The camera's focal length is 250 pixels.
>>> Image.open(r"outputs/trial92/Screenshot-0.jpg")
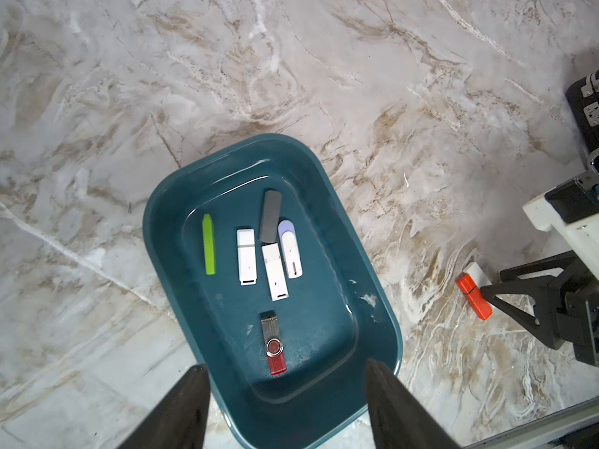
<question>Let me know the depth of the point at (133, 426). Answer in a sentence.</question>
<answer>The camera sees the point at (133, 426) at a depth of 22.9cm.</answer>
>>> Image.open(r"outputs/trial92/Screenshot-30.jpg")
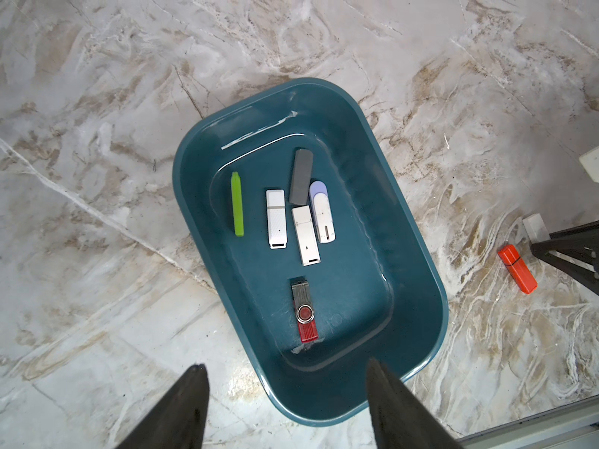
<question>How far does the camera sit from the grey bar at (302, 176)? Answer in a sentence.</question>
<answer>Relative to the camera, the grey bar at (302, 176) sits at a depth of 25.9cm.</answer>
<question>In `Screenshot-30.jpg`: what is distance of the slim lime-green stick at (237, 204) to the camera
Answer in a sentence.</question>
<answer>The slim lime-green stick at (237, 204) appears at a camera distance of 23.5cm.</answer>
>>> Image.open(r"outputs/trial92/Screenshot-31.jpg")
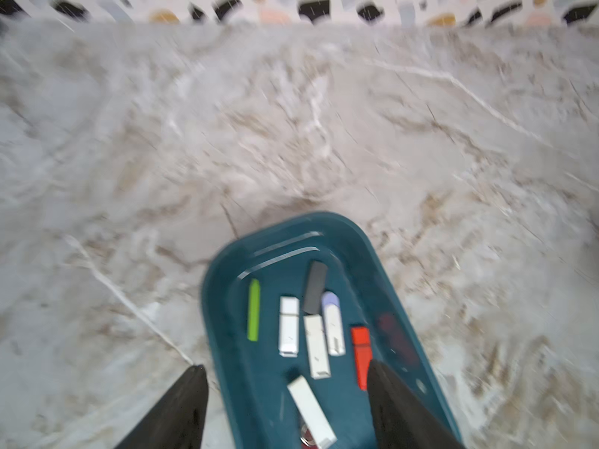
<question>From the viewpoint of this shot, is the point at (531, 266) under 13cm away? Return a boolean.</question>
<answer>false</answer>
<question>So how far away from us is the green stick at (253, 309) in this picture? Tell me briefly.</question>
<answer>The depth of the green stick at (253, 309) is 25.9cm.</answer>
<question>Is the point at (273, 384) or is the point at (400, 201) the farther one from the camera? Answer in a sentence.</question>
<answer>When the point at (273, 384) and the point at (400, 201) are compared by camera distance, the farther is the point at (400, 201).</answer>
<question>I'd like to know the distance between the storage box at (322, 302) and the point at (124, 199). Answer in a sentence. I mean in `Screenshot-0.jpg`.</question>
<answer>Measured point to point, the storage box at (322, 302) and the point at (124, 199) are 23.2cm apart.</answer>
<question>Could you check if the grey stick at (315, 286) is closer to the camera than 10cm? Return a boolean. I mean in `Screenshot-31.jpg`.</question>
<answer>false</answer>
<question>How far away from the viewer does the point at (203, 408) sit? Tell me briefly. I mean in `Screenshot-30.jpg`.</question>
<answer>The point at (203, 408) sits 8.6cm from the camera.</answer>
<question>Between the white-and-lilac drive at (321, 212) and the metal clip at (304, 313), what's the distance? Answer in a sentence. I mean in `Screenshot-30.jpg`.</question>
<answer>The 3D distance between the white-and-lilac drive at (321, 212) and the metal clip at (304, 313) comes to 9.5cm.</answer>
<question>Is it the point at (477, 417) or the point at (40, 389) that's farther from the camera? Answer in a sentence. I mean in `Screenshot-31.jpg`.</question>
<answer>Of the two, the point at (477, 417) and the point at (40, 389), the farther is the point at (477, 417).</answer>
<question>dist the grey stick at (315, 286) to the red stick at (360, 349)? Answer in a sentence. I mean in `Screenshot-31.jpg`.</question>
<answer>Between the grey stick at (315, 286) and the red stick at (360, 349), the distance is 7.5cm.</answer>
